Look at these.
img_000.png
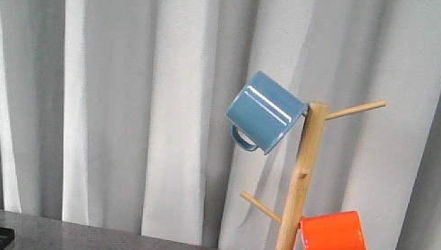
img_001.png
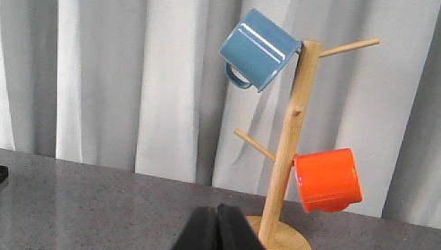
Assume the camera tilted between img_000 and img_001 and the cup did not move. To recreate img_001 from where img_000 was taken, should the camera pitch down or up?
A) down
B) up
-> A
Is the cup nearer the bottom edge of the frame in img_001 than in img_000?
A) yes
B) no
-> B
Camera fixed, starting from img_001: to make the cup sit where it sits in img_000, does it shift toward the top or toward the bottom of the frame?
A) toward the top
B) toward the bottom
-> B
